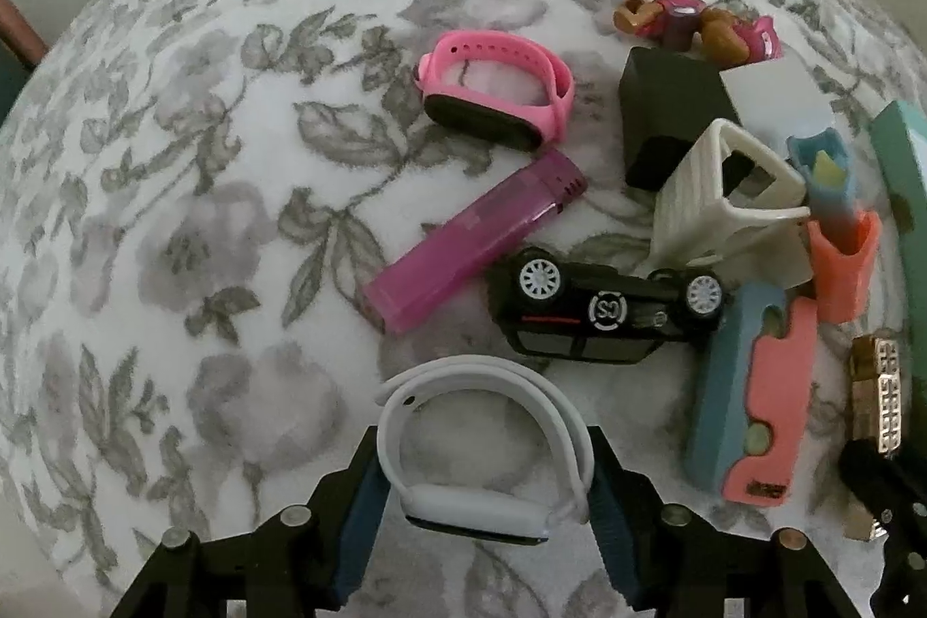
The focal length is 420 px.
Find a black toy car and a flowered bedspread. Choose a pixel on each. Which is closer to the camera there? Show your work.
Black toy car: pixel (552, 308), depth ≈ 10.1 cm
Flowered bedspread: pixel (162, 348), depth ≈ 13.2 cm
Compare the depths: 10.1 < 13.2
Answer: black toy car
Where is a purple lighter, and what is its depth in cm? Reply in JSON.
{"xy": [412, 287], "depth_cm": 12.4}
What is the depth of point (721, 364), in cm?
11.0
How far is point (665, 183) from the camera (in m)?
0.124
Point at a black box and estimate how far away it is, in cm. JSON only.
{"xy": [669, 93], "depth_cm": 11.4}
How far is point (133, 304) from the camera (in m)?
0.136
